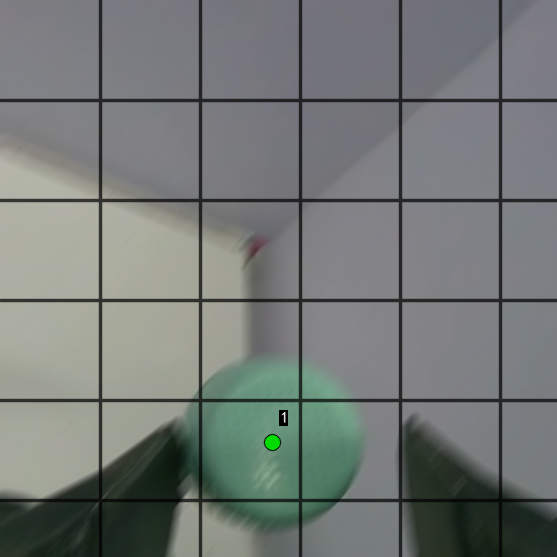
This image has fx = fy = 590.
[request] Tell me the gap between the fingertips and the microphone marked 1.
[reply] 0.019m
